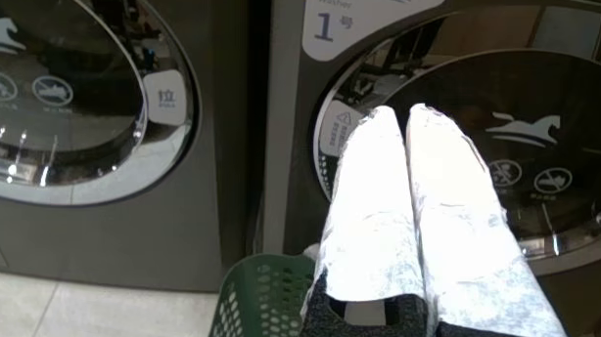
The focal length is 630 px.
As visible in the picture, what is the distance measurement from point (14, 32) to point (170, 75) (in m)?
0.203

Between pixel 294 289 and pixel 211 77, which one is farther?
pixel 294 289

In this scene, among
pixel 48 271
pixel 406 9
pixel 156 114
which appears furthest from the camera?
pixel 48 271

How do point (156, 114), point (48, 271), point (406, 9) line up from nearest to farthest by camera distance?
point (406, 9) → point (156, 114) → point (48, 271)

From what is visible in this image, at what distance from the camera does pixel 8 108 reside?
0.958 m

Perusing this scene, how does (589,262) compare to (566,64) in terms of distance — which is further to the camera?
(589,262)

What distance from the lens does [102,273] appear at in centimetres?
130.1

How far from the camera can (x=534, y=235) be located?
3.272 feet

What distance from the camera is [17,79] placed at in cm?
90.9

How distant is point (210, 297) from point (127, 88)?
1.947 feet

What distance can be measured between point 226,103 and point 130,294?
0.601 m

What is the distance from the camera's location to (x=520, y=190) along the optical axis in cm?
92.0

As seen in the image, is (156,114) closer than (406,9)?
No

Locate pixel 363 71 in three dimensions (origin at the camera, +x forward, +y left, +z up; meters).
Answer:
(0.780, -0.078, 0.119)

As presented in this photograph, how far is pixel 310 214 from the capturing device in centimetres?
103.7

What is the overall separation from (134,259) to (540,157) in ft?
2.536

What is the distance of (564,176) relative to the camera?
35.11 inches

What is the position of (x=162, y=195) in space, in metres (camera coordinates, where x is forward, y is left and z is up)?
(1.077, 0.222, -0.044)

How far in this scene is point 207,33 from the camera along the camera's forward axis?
2.650 ft

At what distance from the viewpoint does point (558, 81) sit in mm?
754

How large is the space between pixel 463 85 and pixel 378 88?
4.14 inches

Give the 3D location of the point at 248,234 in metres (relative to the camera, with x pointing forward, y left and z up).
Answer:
(1.234, 0.096, -0.125)

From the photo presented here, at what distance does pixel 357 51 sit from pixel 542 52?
213 millimetres
